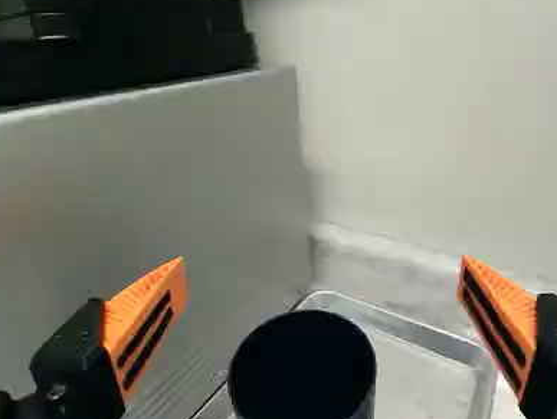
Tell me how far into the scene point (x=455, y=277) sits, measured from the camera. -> about 386 mm
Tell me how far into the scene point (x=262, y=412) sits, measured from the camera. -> about 253 mm
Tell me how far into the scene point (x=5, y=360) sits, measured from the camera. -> about 210 mm
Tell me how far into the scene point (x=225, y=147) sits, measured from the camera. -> about 303 mm
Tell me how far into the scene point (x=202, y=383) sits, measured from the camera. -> about 349 mm
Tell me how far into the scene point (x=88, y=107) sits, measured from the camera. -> about 213 mm
